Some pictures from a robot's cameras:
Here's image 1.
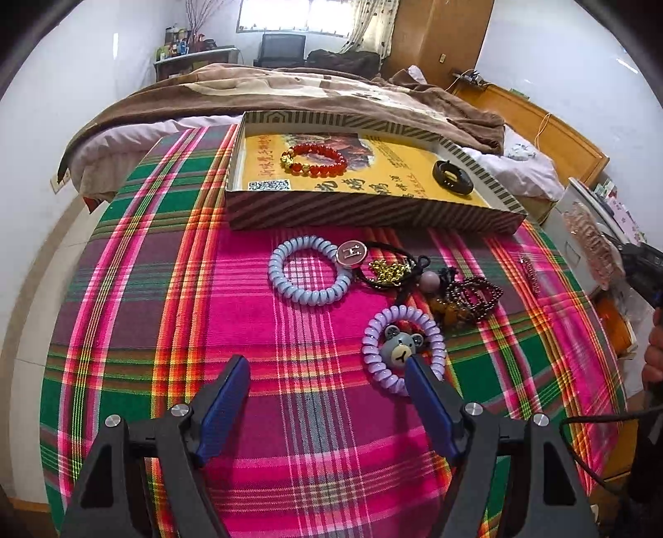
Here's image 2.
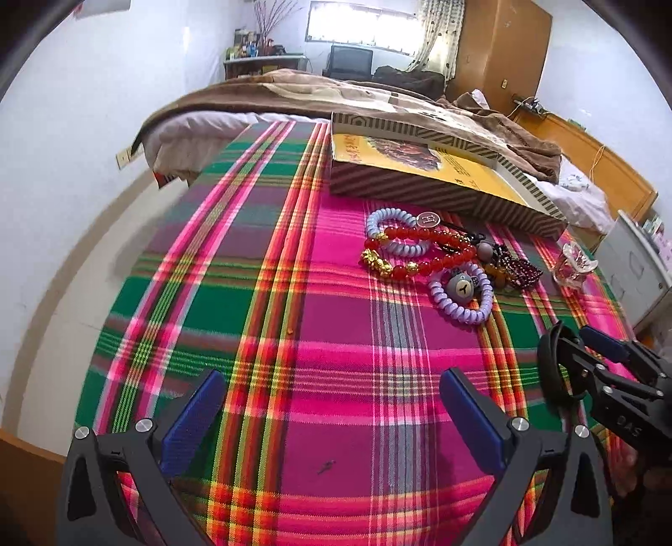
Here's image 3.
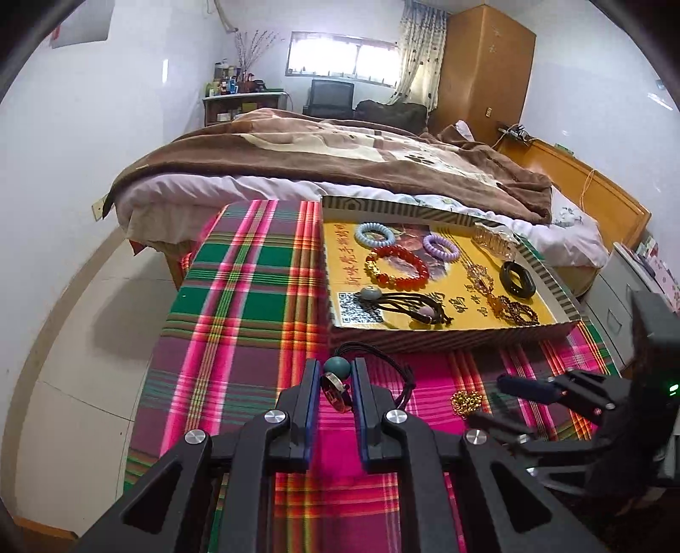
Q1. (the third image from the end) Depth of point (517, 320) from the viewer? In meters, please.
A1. ~0.173 meters

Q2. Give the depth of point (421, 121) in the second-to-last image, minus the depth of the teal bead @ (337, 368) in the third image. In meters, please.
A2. 0.631 meters

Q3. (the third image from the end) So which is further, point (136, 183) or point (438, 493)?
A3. point (136, 183)

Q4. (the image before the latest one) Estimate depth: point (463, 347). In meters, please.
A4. ~0.141 meters

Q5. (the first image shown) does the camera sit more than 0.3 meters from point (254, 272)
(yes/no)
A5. no

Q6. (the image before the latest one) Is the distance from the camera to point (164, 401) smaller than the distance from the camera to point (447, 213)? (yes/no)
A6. yes

